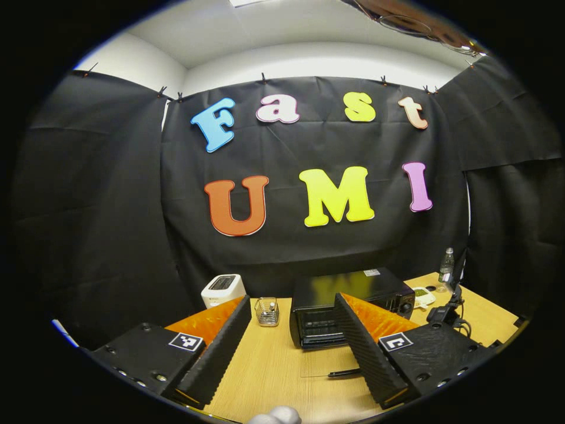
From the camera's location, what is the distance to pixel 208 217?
2.718 ft

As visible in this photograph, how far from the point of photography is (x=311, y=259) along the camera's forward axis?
0.786m

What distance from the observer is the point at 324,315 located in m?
0.451

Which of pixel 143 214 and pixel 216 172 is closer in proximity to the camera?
pixel 143 214

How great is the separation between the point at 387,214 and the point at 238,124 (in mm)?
868

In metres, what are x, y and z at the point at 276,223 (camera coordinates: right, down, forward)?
(-0.027, 0.056, 0.809)

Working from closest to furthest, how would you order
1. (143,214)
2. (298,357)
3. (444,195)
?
(298,357)
(143,214)
(444,195)

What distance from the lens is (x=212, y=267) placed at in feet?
2.681

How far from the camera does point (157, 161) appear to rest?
73.4 centimetres

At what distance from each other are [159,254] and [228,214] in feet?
1.308

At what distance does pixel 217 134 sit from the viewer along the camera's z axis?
814 mm

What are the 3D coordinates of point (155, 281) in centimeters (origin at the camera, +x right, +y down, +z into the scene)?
(-59.2, 35.0, 65.7)

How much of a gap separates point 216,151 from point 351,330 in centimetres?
91.2

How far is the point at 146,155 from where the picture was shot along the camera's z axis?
67.2 centimetres

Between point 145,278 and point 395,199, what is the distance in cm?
122.3

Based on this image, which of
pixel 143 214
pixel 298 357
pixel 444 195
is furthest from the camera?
pixel 444 195

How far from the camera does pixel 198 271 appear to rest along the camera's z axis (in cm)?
84.0

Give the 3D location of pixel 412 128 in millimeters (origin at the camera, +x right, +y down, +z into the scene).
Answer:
(722, -546, 769)

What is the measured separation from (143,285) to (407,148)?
1.485m

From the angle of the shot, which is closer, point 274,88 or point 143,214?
point 143,214

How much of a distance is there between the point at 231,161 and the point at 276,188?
0.838 feet

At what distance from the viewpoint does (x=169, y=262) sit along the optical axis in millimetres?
752
